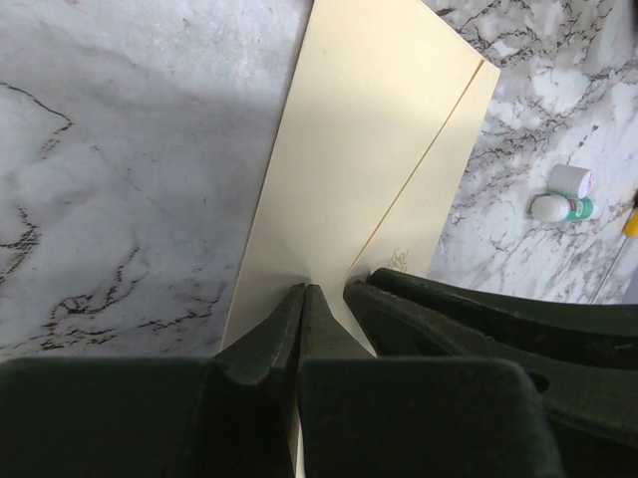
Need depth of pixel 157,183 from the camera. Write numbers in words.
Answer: eleven centimetres
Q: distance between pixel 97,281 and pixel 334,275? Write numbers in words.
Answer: nine centimetres
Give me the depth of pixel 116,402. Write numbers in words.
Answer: three centimetres
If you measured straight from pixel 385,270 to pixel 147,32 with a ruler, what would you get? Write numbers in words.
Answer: twelve centimetres
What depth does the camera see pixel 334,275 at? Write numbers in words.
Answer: sixteen centimetres
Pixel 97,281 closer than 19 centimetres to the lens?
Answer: yep
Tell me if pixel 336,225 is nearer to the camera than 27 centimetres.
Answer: yep
